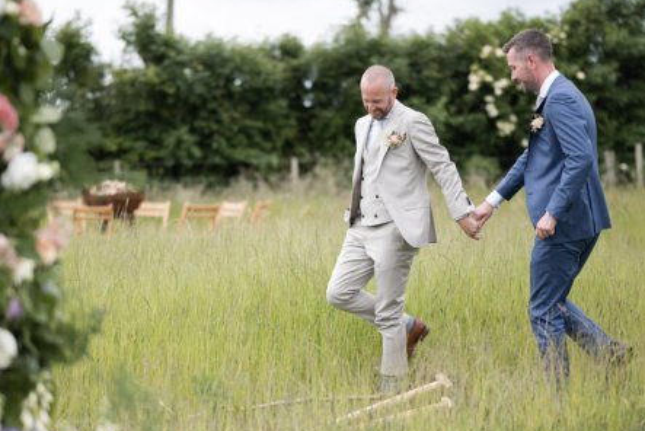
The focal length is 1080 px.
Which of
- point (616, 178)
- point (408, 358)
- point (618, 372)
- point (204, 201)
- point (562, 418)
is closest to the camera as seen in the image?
point (562, 418)

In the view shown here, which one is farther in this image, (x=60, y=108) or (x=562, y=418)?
(x=562, y=418)

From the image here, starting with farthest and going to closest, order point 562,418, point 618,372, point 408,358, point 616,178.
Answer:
point 616,178
point 408,358
point 618,372
point 562,418

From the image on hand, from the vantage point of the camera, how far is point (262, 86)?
19.4 metres

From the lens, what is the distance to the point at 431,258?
26.5 ft

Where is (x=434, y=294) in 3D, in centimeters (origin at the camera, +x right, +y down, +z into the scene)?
(73, 52, 708)

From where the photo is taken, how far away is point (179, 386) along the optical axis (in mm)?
5274

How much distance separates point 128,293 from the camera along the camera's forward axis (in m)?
6.77

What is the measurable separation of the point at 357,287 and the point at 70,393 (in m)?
1.70

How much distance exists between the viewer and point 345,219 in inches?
243

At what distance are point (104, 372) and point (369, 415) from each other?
4.97 ft

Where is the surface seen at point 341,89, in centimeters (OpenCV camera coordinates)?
(35, -231, 1990)

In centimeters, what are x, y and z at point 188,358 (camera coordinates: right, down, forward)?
(-69, 74, 559)

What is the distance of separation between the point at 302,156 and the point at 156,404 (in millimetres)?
15639

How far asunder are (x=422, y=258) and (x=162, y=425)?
3.90 meters

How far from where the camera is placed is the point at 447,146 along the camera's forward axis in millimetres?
20691

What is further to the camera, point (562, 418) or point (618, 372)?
point (618, 372)

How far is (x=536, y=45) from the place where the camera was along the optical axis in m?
5.55

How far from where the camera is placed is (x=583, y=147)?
5337 mm

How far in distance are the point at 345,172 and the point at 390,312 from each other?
44.9 feet

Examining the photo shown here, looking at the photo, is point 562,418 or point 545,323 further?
point 545,323

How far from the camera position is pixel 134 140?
1895 centimetres

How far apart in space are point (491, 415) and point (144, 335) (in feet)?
8.07
